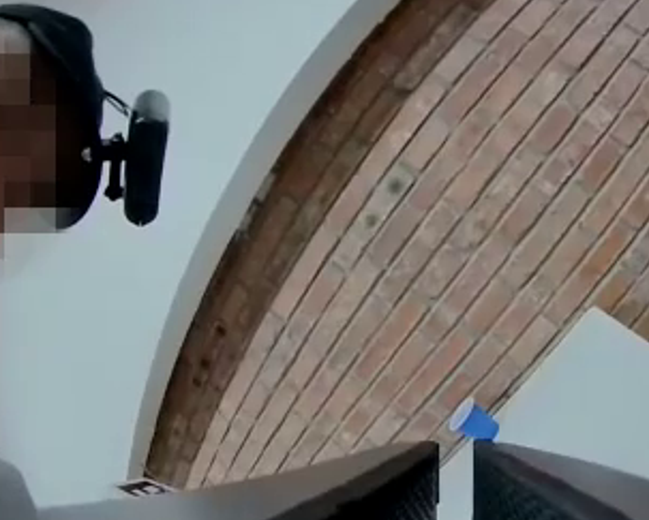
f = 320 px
**Question:** Find the real distance, not the image one, between the surface at (245, 197) and the surface at (483, 251). Measure in centimetres. Return JSON.
**Answer:** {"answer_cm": 53.3}

**Question:** Is the surface at (470, 234) farther from the camera than the surface at (245, 197), or is it the other way around? Return JSON.
**Answer:** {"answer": "surface at (245, 197)"}

**Question:** I want the one farther from the camera, the surface at (645, 242) or the surface at (219, 315). Return JSON.
**Answer:** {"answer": "surface at (219, 315)"}

